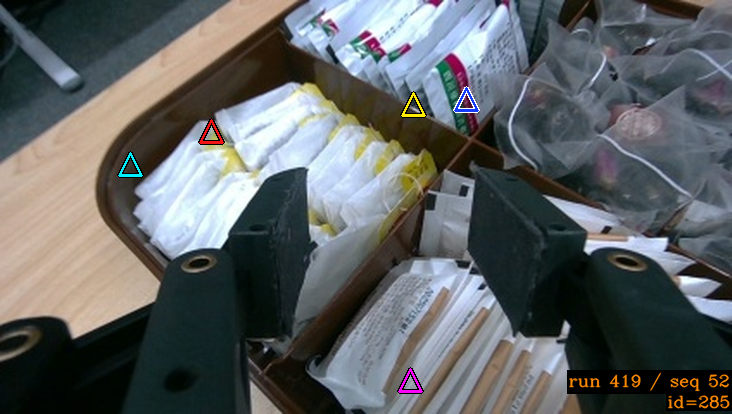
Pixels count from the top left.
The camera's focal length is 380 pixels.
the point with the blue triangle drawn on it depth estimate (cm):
18
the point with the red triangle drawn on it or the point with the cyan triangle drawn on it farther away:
point with the red triangle drawn on it
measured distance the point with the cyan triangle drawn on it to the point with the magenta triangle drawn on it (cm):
15
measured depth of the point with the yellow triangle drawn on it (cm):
18
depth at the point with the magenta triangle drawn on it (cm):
12
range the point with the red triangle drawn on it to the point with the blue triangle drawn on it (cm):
13
